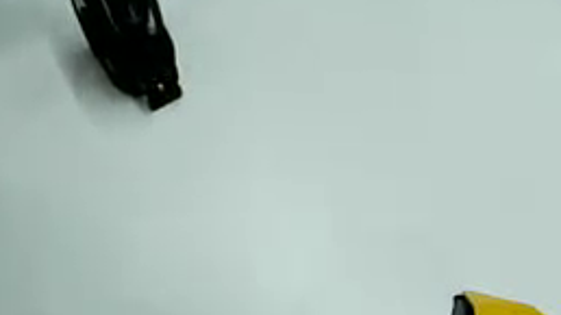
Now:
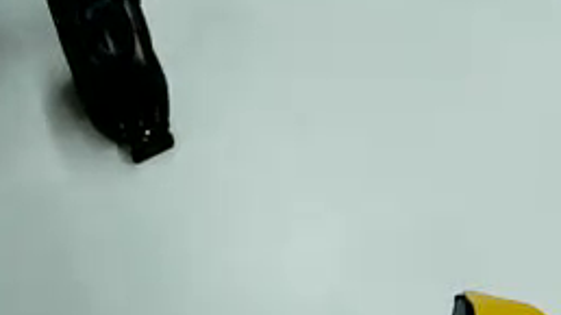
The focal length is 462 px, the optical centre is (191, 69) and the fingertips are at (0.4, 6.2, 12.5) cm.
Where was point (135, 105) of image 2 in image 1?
[149, 65]
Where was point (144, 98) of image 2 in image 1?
[156, 59]
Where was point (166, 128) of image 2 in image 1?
[174, 82]
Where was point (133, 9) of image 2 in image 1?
out of view
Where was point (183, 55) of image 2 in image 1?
[179, 27]
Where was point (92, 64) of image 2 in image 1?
[114, 31]
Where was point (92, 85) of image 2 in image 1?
[113, 50]
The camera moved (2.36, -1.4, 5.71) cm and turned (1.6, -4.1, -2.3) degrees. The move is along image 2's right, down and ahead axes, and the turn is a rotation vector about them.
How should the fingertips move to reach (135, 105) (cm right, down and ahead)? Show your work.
Match in image 1: (149, 65)
Lens distortion: small
Corrected for the turn = (149, 65) rotated by (-1.6, 4.1, 2.3) degrees = (182, 77)
Shift in x = 182 - 135 = 47 px
Pixels from centre = 182 - 191 = -9 px
Depth = (focal length × move right - pixels from centre × move ahead) / shift = (462 × 2.36 - (-9) × 5.71) / 47 = (1090.32 - (-51.39)) / 47 = 1141.71 / 47 = 24.3 cm
Right of the camera = (x - centre x) × depth / focal length = (135 - 191) × 24.3 / 462 = -2.9 cm
Down from the camera = (y - centre y) × depth / focal length = (105 - 69) × 24.3 / 462 = 1.9 cm
From the fingertips = (right, down, depth) - fingertips = (-2.9, 1.9, 24.3) - (0.4, 6.2, 12.5) = (-3.3, -4.3, 11.8) cm
If I closed now, would that point be between the fingertips? no
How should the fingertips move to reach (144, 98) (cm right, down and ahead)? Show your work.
Match in image 1: (156, 59)
Lens distortion: small
Corrected for the turn = (156, 59) rotated by (-1.6, 4.1, 2.3) degrees = (189, 71)
Shift in x = 189 - 144 = 45 px
Pixels from centre = 189 - 191 = -2 px
Depth = (focal length × move right - pixels from centre × move ahead) / shift = (462 × 2.36 - (-2) × 5.71) / 45 = (1090.32 - (-11.42)) / 45 = 1101.74 / 45 = 24.5 cm
Right of the camera = (x - centre x) × depth / focal length = (144 - 191) × 24.5 / 462 = -2.5 cm
Down from the camera = (y - centre y) × depth / focal length = (98 - 69) × 24.5 / 462 = 1.5 cm
From the fingertips = (right, down, depth) - fingertips = (-2.5, 1.5, 24.5) - (0.4, 6.2, 12.5) = (-2.9, -4.7, 12.0) cm
If I closed now, would that point be between the fingertips? no
